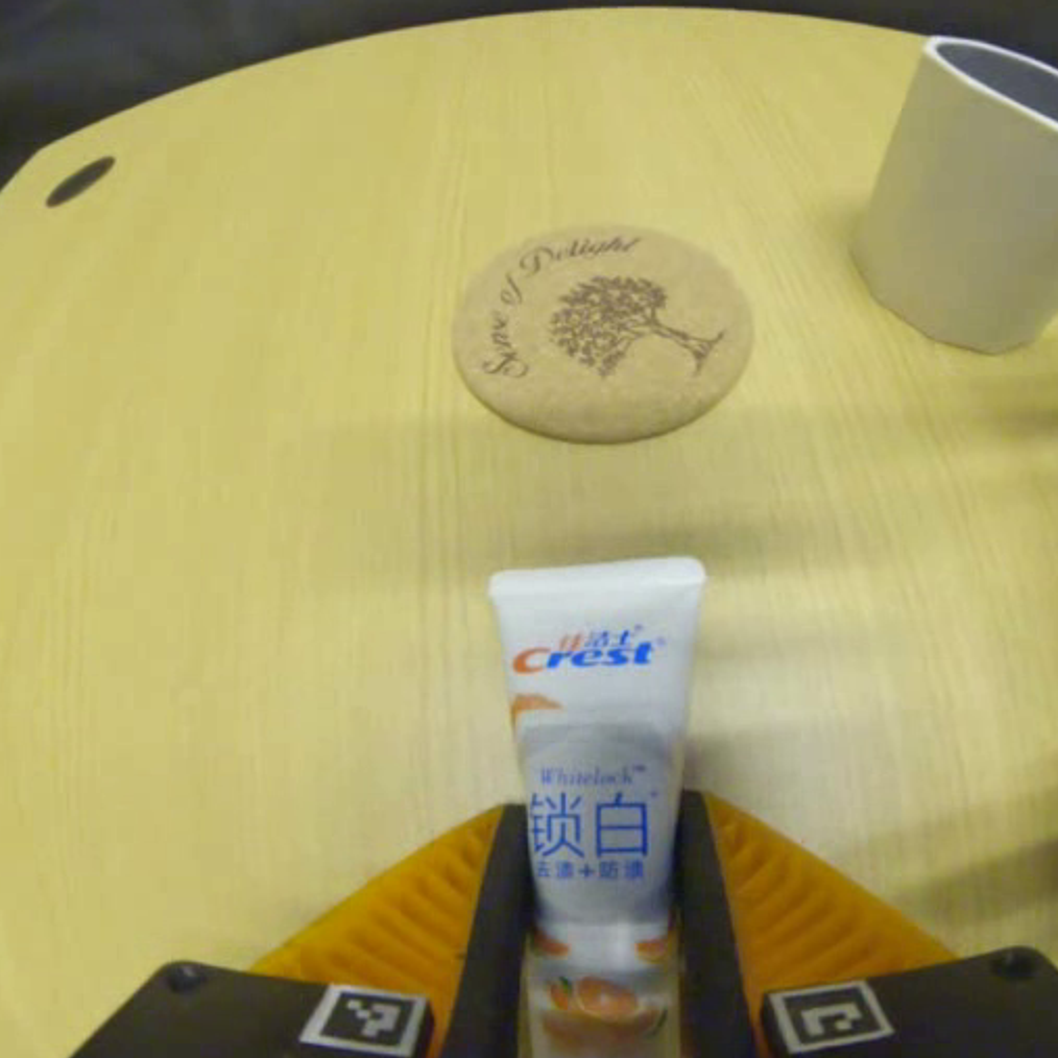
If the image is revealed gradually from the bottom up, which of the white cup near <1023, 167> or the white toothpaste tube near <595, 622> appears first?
The white toothpaste tube
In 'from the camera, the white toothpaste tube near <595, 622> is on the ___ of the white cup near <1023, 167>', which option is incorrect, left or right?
Right
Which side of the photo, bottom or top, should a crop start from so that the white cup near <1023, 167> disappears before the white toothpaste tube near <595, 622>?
Top
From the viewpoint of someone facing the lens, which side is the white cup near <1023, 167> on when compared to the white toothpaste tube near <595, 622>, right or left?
Left
